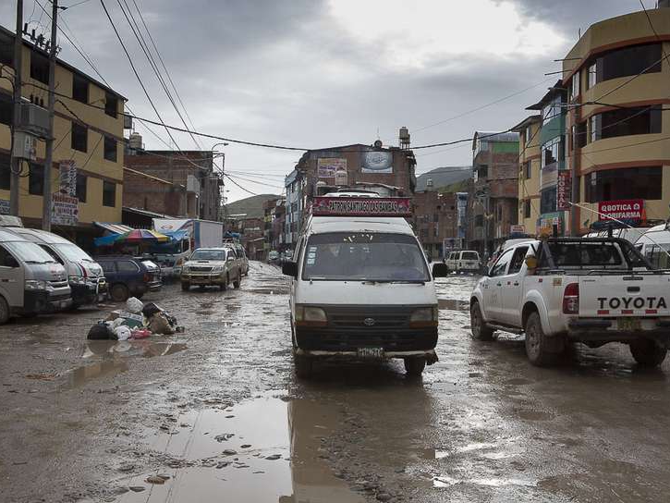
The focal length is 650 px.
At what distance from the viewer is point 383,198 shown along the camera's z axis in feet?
39.1

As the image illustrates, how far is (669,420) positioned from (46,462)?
6.10 m

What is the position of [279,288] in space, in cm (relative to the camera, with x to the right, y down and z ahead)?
(-253, 167, 2980)

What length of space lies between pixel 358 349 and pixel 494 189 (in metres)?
61.2

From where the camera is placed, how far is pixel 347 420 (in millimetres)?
6768

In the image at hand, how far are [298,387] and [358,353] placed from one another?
899 mm

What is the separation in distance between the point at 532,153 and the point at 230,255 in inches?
1083

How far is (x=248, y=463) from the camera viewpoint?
5372mm

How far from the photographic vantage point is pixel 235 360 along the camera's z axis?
10.4m

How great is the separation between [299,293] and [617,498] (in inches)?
184

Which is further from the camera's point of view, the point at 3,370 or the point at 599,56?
the point at 599,56

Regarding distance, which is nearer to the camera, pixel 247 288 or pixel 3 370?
pixel 3 370

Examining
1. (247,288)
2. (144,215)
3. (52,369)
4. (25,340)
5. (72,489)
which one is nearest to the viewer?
(72,489)

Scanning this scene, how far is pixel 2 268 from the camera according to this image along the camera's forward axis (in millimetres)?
14449

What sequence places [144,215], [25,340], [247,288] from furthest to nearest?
1. [144,215]
2. [247,288]
3. [25,340]

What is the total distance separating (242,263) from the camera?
113ft

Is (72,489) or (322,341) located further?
(322,341)

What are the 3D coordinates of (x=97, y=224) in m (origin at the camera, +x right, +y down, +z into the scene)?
(-13.06, -1.50, 36.07)

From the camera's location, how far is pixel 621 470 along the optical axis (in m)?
5.24

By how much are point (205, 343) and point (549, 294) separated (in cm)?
629

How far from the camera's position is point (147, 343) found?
12074mm

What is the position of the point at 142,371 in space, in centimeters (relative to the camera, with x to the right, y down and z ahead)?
(-276, 172, 941)

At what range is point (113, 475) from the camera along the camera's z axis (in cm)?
499
